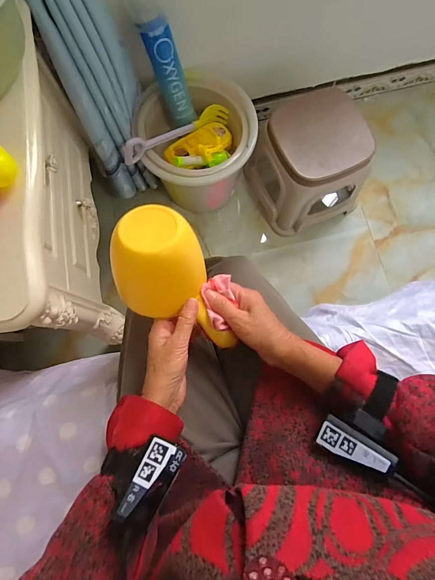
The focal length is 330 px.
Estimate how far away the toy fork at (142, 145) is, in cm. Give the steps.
Edges: (123, 155), (227, 109)
Real size ≈ 28.3 cm
Apparent size = √((227 - 123)² + (155 - 109)²) = 114 px
Distance from the camera = focal length × real size / apparent size = 330 × 28.3 / 114 = 81.9 cm
